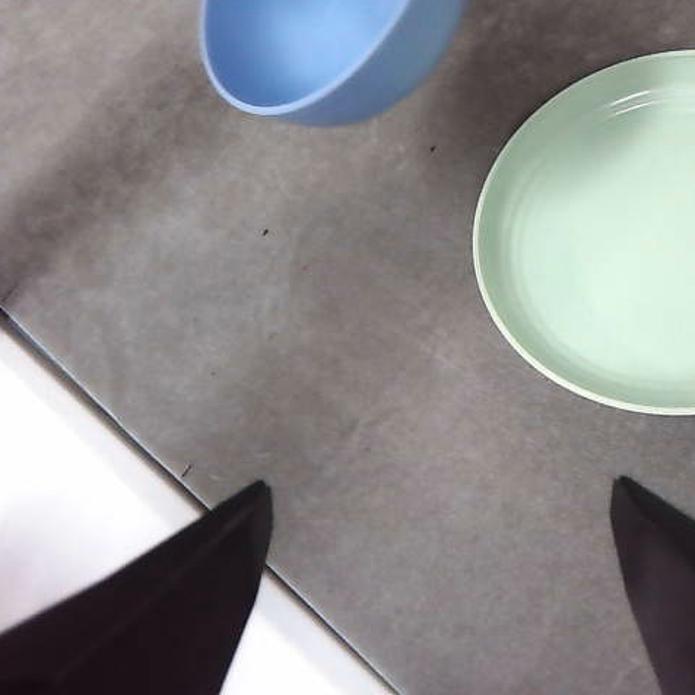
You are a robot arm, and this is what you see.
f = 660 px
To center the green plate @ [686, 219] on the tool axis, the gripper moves 13.0cm to the right and 0.6cm up.
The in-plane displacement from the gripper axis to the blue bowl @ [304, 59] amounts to 7.2cm to the left and 8.5cm up.
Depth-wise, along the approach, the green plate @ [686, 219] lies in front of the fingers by 24.6cm.
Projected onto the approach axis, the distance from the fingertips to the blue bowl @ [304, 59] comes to 27.1cm.
